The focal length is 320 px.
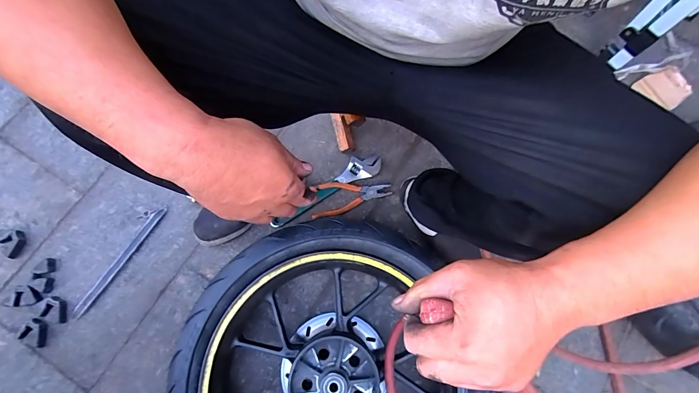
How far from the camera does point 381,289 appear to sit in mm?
650

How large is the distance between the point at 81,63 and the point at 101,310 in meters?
0.700

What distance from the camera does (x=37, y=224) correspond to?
0.768 m

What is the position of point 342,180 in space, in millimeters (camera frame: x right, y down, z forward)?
(-17, -38, 776)

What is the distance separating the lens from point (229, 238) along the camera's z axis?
2.398 feet

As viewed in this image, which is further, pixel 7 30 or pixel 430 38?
pixel 430 38

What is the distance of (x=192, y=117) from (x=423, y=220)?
1.606ft

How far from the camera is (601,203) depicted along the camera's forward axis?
303 millimetres

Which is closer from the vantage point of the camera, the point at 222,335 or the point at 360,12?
the point at 360,12

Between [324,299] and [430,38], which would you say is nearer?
[430,38]

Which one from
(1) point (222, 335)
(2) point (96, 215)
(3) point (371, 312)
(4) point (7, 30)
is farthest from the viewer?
(2) point (96, 215)

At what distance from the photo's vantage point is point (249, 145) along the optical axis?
270 mm

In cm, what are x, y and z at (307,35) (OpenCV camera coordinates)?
(-5.0, -19.0, 38.3)

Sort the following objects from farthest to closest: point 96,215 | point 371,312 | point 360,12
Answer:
1. point 96,215
2. point 371,312
3. point 360,12

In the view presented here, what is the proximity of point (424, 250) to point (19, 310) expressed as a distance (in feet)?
2.870

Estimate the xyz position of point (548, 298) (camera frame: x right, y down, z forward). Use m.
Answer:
(0.148, 0.076, 0.241)

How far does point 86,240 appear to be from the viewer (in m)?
0.754

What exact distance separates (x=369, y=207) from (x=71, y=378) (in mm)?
719

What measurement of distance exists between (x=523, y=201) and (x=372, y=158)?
0.445m

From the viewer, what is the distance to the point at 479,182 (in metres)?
0.430

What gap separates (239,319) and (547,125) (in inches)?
22.72

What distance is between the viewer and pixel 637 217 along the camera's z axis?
0.792 ft

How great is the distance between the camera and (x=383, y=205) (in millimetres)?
776
